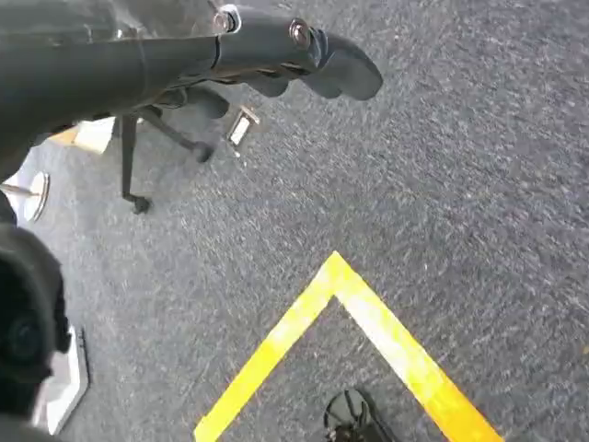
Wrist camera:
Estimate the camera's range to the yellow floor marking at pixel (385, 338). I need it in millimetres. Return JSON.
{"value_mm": 569}
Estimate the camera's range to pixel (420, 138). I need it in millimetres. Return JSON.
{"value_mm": 586}
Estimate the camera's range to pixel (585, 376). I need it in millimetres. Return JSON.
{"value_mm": 426}
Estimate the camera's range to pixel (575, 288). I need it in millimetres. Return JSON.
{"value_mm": 444}
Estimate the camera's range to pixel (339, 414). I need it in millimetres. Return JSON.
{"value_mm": 587}
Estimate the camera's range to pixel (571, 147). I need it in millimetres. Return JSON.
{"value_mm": 468}
